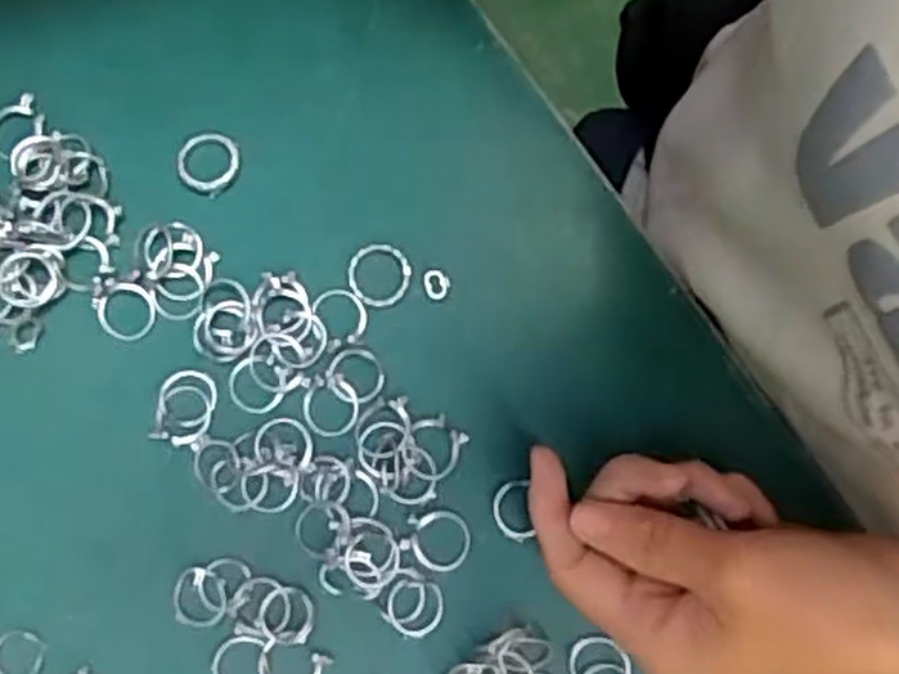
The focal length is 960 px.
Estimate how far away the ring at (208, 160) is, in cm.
37.1
